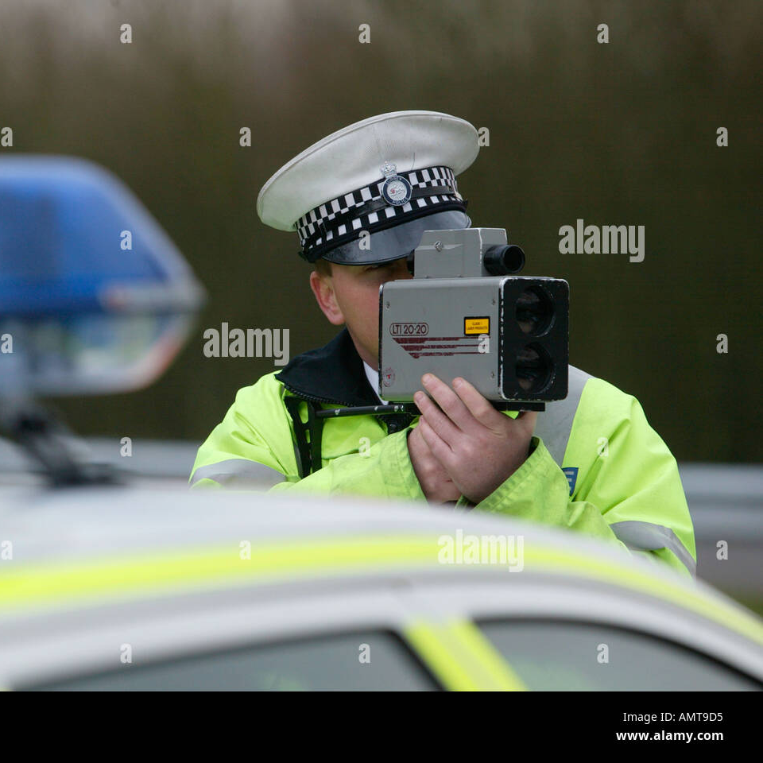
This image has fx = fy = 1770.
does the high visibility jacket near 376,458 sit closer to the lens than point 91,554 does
No.
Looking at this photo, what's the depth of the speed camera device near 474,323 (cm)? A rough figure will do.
198 cm.
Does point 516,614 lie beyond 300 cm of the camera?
No.
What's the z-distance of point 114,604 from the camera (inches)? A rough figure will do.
53 in.
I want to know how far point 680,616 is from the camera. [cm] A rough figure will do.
158 cm.
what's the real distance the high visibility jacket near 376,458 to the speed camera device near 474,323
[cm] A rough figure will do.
20 cm.
